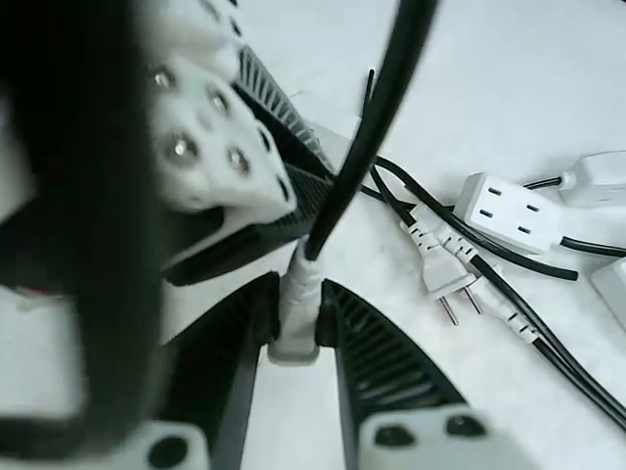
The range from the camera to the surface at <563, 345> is 0.213 m.
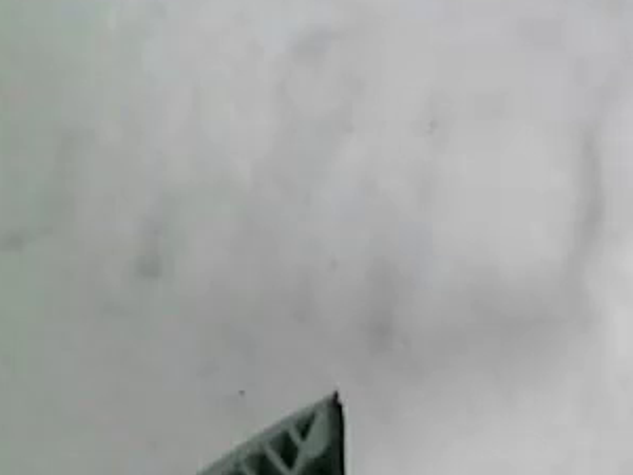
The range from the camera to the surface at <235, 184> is 0.176 m.
